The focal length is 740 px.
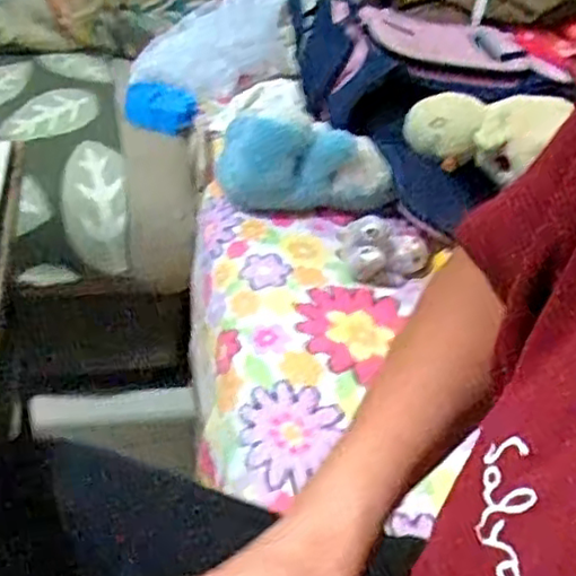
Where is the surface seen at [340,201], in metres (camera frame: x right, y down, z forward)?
(0.063, -0.104, 0.891)

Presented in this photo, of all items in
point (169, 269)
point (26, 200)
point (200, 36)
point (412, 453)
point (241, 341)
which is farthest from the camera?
point (200, 36)

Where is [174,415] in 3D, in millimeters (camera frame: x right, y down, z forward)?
(-187, 210, 1210)

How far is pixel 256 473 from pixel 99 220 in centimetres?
48.0

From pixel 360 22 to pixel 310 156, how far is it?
1.286 feet

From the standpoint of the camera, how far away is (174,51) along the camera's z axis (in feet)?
3.78

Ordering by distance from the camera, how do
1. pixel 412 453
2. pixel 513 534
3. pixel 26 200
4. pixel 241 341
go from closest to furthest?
1. pixel 513 534
2. pixel 412 453
3. pixel 241 341
4. pixel 26 200

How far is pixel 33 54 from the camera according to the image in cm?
120.4

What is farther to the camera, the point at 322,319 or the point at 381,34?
the point at 381,34

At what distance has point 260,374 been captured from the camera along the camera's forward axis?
689 mm

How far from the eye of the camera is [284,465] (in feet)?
2.03

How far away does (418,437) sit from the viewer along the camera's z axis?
1.119ft

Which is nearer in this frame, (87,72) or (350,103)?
(350,103)

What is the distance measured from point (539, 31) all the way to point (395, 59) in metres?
0.48

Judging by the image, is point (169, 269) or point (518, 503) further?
point (169, 269)

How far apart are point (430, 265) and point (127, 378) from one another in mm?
570

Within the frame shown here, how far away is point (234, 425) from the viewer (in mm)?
679

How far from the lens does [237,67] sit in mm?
1197

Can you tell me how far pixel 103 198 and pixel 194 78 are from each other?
0.29 metres

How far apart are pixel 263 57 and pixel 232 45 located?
56mm

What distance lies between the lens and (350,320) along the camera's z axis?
74.9 cm

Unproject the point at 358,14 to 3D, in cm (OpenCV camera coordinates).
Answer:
(10.7, -41.8, 114.0)

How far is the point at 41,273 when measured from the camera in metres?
0.95
